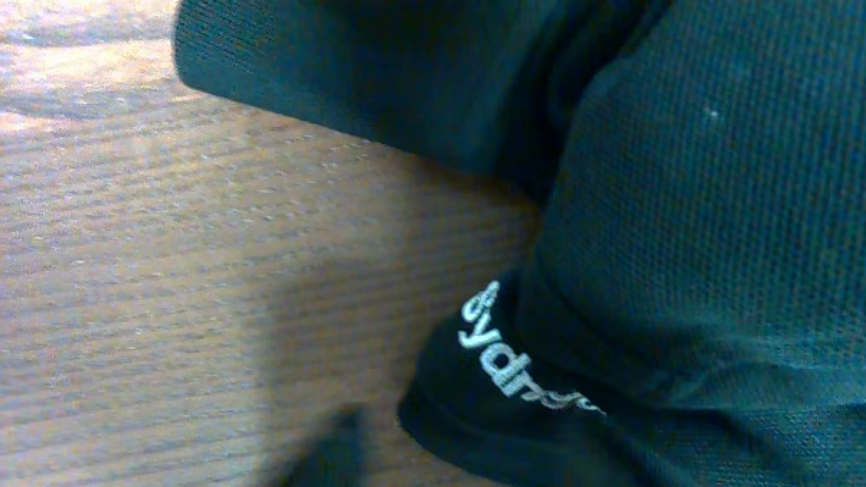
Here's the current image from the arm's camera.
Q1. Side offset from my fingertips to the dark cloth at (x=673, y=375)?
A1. Right: 4 cm

